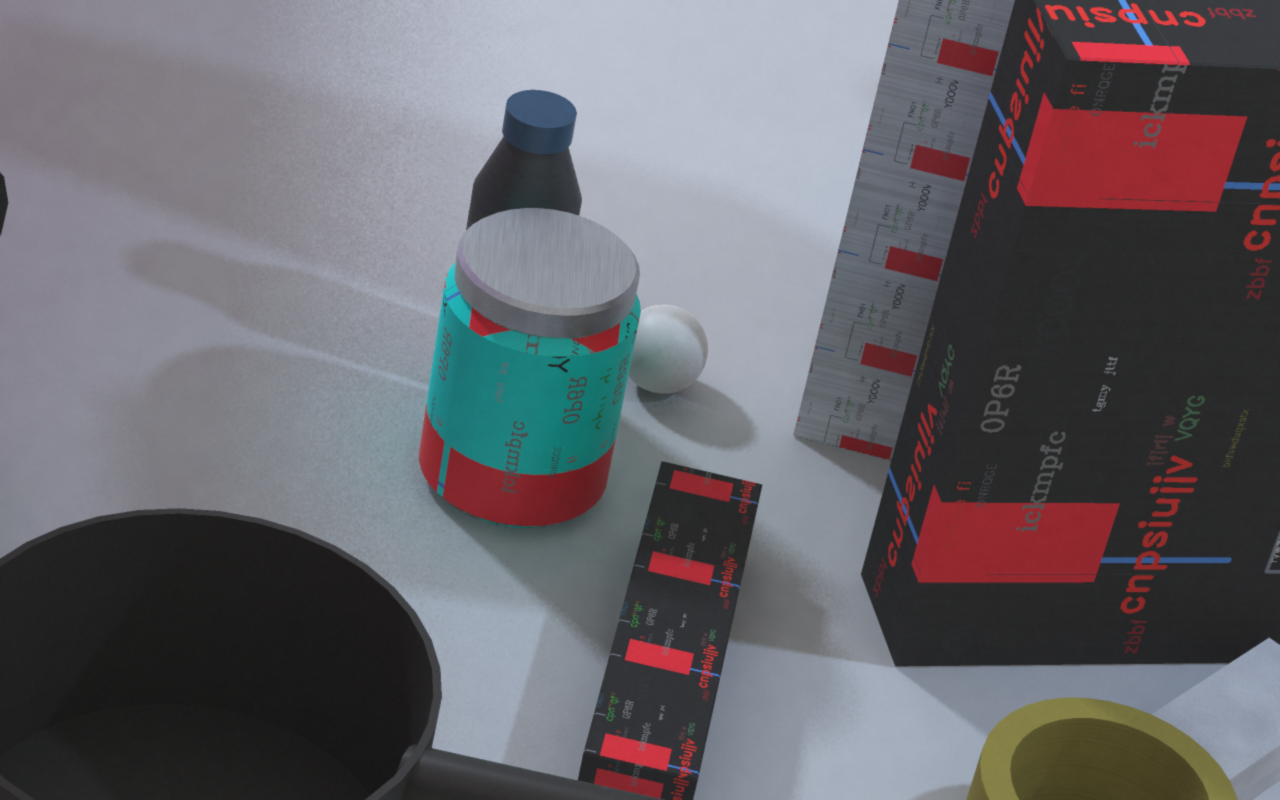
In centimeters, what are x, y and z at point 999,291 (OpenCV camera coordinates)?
(13.4, -4.0, 111.7)

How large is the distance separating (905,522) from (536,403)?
6.17 inches

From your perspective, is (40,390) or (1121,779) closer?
(1121,779)

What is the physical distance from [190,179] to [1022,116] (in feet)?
1.586

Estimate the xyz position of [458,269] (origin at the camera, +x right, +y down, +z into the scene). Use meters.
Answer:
(-0.073, -0.053, 1.211)

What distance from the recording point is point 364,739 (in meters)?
1.108

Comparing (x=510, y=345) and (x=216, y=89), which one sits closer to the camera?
(x=510, y=345)

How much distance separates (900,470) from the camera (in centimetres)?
122.2

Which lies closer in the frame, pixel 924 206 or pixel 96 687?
pixel 96 687

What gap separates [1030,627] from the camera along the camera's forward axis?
4.024 feet

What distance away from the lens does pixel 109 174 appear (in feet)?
4.657

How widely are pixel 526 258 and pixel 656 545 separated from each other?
127 mm

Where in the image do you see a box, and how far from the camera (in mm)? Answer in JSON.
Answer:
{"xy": [672, 635], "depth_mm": 1162}

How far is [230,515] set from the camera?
3.566 ft

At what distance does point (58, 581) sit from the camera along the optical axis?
1.076m

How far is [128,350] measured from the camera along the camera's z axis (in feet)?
4.308

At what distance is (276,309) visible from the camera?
1355 millimetres

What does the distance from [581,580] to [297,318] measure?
20.5cm
